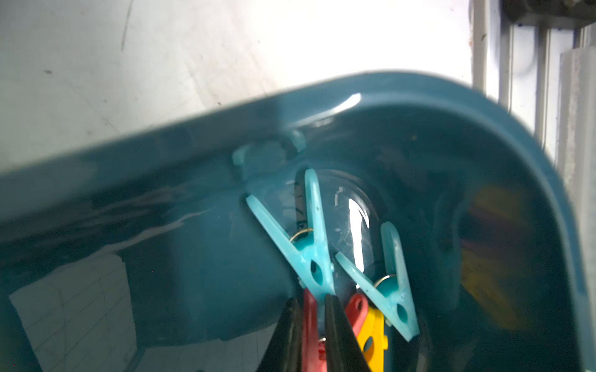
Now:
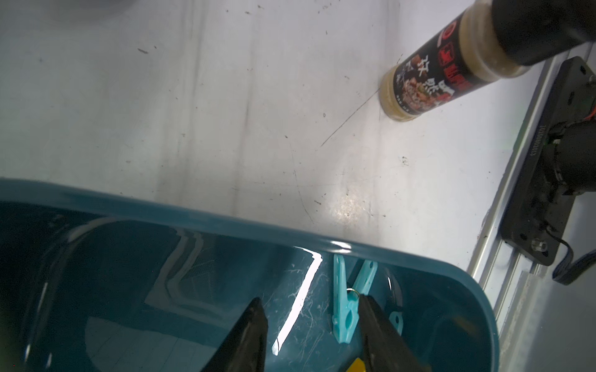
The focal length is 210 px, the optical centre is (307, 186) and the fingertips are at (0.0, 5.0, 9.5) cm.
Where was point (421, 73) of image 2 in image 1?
out of view
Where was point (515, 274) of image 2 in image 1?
[552, 66]
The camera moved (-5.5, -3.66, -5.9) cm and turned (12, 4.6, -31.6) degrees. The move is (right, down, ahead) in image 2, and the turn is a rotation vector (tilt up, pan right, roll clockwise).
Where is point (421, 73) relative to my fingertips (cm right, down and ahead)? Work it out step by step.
Same point in image 1: out of view, so can't triangulate
Depth ≈ 12.1 cm
Right of the camera ≈ 6.5 cm
Down from the camera ≈ -6.1 cm
From the fingertips = (right, down, depth) - fingertips = (6.5, -6.1, 12.1) - (0.0, 5.0, 9.5) = (6.5, -11.1, 2.6) cm
If I closed now, would that point be between the fingertips? no
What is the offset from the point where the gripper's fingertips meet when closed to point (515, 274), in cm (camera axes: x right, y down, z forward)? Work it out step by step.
Same point in image 1: (552, 66)
Lens distortion: small, but non-square pixels can throw off triangulation
Depth ≈ 20.5 cm
Right of the camera ≈ 20.4 cm
Down from the camera ≈ 8.2 cm
From the fingertips = (right, down, depth) - fingertips = (20.4, 8.2, 20.5) - (0.0, 5.0, 9.5) = (20.4, 3.2, 11.0) cm
If I closed now, would that point be between the fingertips? no
